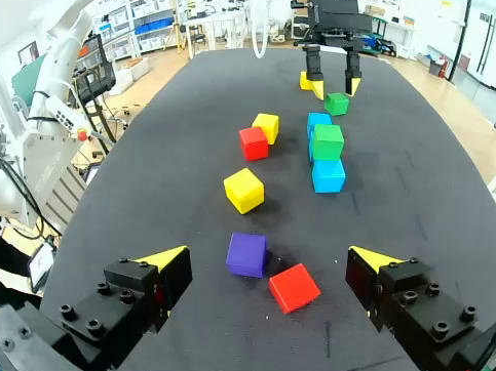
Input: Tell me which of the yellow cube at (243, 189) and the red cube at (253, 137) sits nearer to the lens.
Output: In the comparison between the yellow cube at (243, 189) and the red cube at (253, 137), the closer to the camera is the yellow cube.
